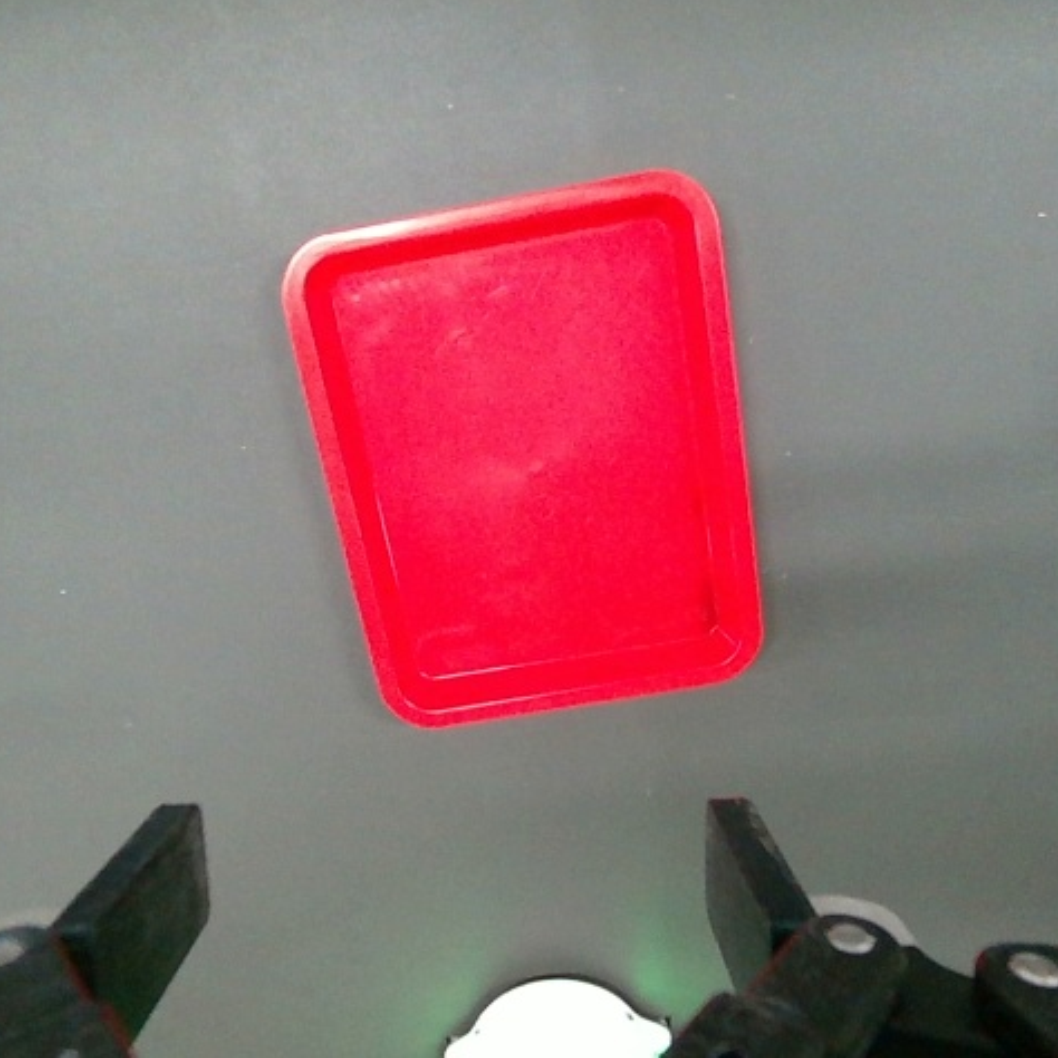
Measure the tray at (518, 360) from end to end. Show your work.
Physical size ≈ 33.2 cm
Edges: (490, 204), (579, 701)
Size in pixels = √((579 - 490)² + (701 - 204)²) = 505 px
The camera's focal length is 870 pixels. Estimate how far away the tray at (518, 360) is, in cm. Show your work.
Depth = focal length · physical size / size in pixels = 870 · 33.2 / 505 = 57.2 cm
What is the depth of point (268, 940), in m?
0.687
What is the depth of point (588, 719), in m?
0.631
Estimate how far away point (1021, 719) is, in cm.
63.0
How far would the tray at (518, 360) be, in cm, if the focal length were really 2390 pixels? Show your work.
Depth = focal length · physical size / size in pixels = 2390 · 33.2 / 505 = 157.1 cm
